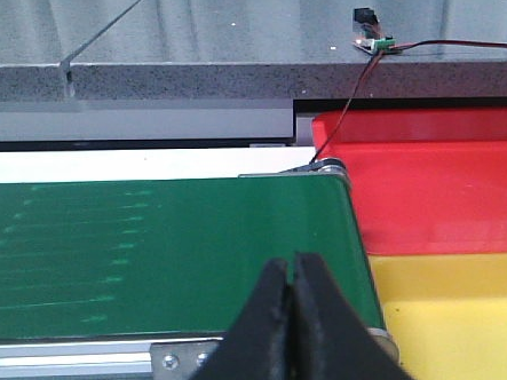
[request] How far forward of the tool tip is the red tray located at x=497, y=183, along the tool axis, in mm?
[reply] approximately 367 mm
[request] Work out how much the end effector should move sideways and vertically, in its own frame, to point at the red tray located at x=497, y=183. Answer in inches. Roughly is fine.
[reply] right by 7 in, down by 6 in
